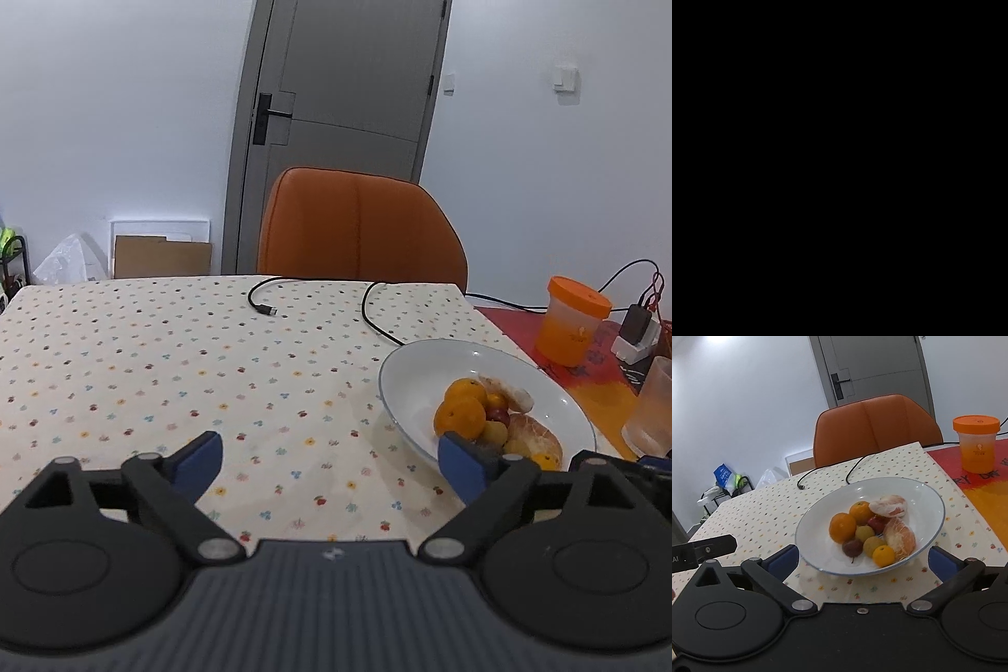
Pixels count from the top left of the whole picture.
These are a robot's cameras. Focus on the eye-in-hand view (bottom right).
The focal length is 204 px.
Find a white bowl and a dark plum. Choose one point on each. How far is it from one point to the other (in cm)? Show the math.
White bowl: at (927, 493), depth ~ 29.0 cm
Dark plum: at (852, 547), depth ~ 25.0 cm
Difference in the image plane ~ 13.0 cm
Depth difference = 29.0 - 25.0 = 4.0 cm
Total distance = sqrt(difference in the image plane**2 + depth difference**2) = sqrt(13.0**2 + 4.0**2) = 13.6 cm
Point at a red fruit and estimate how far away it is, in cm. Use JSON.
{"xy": [876, 523], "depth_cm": 27.3}
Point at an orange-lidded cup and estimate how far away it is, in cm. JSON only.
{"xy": [976, 444], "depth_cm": 33.8}
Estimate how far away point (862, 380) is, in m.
1.478
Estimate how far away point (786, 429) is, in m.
1.659
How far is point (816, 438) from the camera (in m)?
0.656
